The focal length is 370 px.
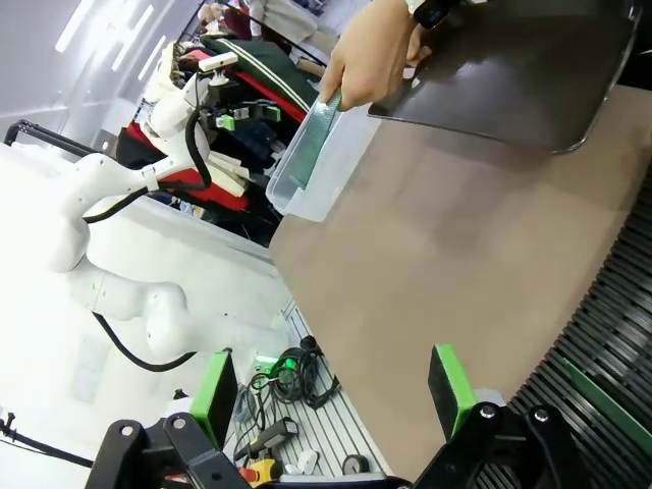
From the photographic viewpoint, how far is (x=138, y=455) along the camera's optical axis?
89 mm

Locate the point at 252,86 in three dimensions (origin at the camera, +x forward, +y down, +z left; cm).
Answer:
(169.9, -83.9, 37.9)

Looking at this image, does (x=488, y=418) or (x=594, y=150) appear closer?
(x=488, y=418)

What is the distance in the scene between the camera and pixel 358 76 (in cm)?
38.4

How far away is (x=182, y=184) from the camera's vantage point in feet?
6.44

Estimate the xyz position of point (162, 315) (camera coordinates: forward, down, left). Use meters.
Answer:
(0.840, 0.154, 0.407)

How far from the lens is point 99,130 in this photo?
4.94 meters

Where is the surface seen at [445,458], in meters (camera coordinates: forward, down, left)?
(0.089, 0.058, -0.033)

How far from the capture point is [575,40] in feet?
1.01

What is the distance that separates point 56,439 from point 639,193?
11.234 ft

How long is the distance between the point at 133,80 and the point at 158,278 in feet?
15.34

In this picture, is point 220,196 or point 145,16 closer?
point 220,196

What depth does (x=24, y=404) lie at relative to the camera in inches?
73.72

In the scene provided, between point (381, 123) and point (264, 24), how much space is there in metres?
2.53

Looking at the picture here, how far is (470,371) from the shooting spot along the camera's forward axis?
15.85 inches

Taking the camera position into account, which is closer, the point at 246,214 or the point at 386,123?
the point at 386,123

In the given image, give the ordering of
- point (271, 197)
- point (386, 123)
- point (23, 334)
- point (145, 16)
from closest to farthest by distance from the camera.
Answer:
point (386, 123) → point (271, 197) → point (23, 334) → point (145, 16)

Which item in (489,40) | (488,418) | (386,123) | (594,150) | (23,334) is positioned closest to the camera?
(488,418)

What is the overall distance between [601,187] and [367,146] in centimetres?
54.5

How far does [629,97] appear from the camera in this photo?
0.32 metres

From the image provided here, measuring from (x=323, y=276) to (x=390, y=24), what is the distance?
0.51 m

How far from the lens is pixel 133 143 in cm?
178.8

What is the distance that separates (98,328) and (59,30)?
2.41 m
